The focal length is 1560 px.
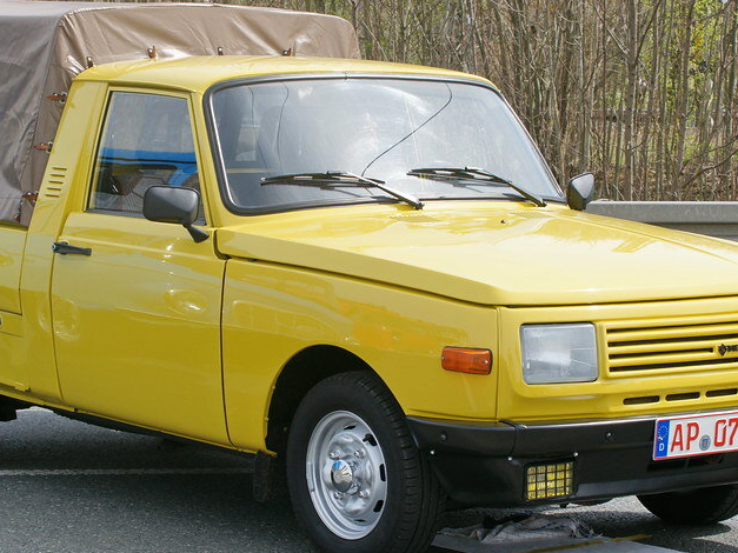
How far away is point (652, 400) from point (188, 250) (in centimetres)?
191

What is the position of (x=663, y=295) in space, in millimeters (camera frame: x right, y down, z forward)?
(987, 65, 5272)

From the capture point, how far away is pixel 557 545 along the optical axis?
5.94 meters

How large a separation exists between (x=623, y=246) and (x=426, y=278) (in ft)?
3.15

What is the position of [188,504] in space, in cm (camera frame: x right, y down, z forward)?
(-78, 99, 674)

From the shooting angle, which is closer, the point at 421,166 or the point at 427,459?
the point at 427,459

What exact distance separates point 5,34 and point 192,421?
7.98ft

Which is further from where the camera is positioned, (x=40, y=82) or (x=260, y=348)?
(x=40, y=82)

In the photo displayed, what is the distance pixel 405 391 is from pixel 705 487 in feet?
4.71

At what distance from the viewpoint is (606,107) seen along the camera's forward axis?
46.1 feet

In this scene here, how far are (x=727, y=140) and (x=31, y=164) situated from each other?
878 cm

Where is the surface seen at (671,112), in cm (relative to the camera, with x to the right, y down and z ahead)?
(270, -147, 1404)

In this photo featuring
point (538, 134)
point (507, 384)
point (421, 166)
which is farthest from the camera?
point (538, 134)

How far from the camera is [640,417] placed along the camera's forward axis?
17.0 ft

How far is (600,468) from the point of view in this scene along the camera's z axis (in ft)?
17.0

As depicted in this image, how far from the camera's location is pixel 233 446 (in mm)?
5994

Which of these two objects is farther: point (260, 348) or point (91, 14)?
point (91, 14)

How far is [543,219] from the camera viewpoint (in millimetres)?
6308

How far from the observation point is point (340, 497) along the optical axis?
18.3 ft

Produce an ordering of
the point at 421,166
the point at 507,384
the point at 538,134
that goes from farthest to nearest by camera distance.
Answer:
the point at 538,134 → the point at 421,166 → the point at 507,384

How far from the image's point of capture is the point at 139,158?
650 centimetres

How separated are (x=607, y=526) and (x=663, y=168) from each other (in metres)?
7.96

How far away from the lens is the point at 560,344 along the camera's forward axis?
5.06 m
